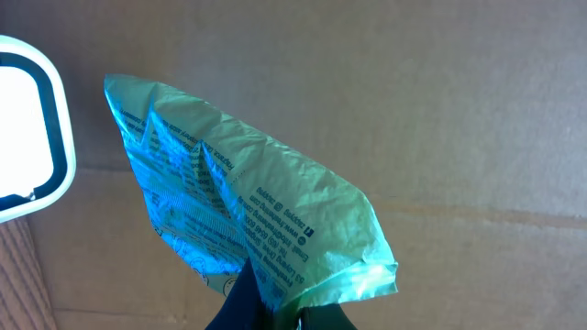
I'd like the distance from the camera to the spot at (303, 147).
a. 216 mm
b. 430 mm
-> a. 216 mm
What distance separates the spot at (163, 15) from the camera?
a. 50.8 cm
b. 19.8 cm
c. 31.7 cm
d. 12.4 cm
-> b. 19.8 cm
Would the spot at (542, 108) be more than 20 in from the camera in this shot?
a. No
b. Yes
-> a. No
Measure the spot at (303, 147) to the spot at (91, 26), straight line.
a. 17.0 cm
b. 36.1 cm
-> a. 17.0 cm
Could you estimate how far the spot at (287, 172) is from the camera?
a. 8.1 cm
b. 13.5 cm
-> a. 8.1 cm
